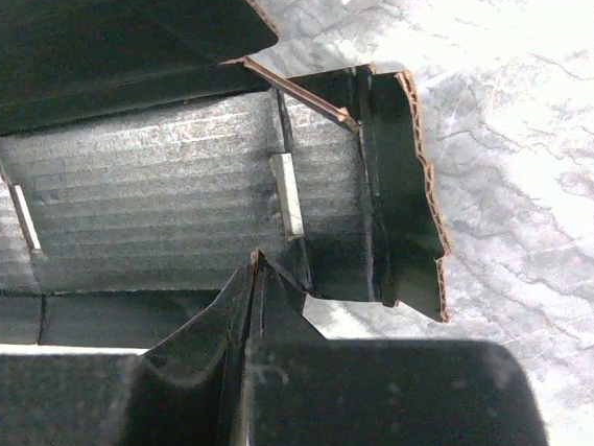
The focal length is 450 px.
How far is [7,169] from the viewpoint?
0.592ft

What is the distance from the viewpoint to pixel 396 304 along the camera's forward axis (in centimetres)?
16.1

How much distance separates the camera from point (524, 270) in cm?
14.8

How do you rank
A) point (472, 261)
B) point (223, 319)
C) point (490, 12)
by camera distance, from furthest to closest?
point (472, 261)
point (490, 12)
point (223, 319)

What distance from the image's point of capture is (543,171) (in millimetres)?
137

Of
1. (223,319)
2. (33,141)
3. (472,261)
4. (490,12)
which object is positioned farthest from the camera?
(33,141)

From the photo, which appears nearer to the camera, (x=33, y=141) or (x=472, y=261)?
(x=472, y=261)

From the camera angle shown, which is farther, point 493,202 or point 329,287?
point 329,287

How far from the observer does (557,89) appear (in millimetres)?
130

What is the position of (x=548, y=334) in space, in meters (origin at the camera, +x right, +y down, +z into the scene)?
(0.083, 0.037, 0.153)

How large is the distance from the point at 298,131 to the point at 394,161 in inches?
1.29

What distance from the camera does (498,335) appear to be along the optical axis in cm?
15.8

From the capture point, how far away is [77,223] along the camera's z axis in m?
0.183

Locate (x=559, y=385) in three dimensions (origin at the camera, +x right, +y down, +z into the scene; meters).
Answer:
(0.089, 0.056, 0.158)

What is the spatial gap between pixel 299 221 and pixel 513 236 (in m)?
0.069

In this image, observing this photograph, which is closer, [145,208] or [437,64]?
[437,64]

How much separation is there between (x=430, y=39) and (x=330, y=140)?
0.135 ft

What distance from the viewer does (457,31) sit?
13.1 centimetres

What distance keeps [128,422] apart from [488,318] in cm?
14.7

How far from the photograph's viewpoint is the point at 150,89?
14.6 centimetres

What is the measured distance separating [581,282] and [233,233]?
0.116m

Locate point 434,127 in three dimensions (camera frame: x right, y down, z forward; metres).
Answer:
(0.042, -0.029, 0.141)

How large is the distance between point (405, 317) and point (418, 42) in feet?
0.301
